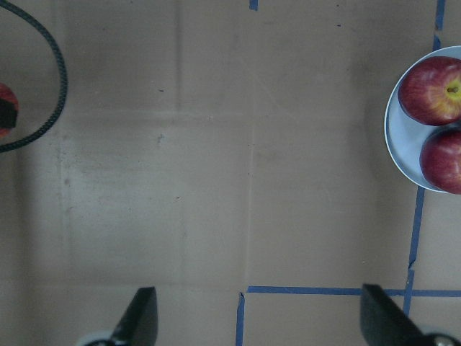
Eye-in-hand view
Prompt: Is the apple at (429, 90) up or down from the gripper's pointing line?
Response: You'd move up.

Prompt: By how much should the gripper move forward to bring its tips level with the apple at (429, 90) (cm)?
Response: Approx. 21 cm.

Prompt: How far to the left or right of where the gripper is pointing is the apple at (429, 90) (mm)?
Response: Best guess: 199 mm right.

